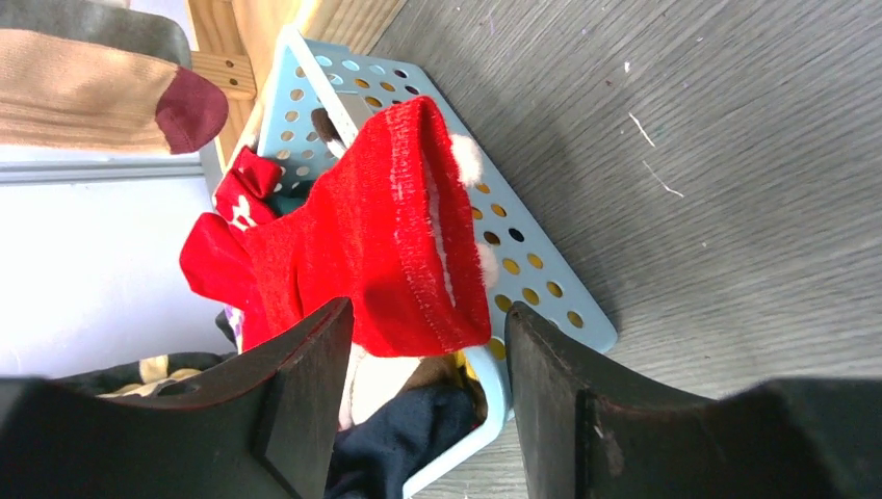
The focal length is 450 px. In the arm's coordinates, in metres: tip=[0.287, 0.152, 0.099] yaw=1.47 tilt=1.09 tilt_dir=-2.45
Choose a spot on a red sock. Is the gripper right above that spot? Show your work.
Red sock: pixel (351, 248)
Going straight down, the gripper lands at: (482, 296)
Offset right in the picture ~ -0.030 m
Offset up in the picture ~ 0.018 m
Picture right, in the arm's axes = (cos(yaw), sin(yaw)) = (cos(1.47), sin(1.47)) = (0.101, 0.995)
Picture up, in the arm's axes = (-sin(yaw), cos(yaw)) = (-0.995, 0.101)
Move = offset right * picture right + offset up * picture up = -0.030 * (0.101, 0.995) + 0.018 * (-0.995, 0.101) = (-0.021, -0.028) m
New position = tip + move = (0.287, 0.152) + (-0.021, -0.028) = (0.266, 0.124) m
Distance to move = sqrt((-0.021)**2 + (-0.028)**2) = 0.035 m
Lined up (within 0.02 m)? 0.035 >= 0.02, so no
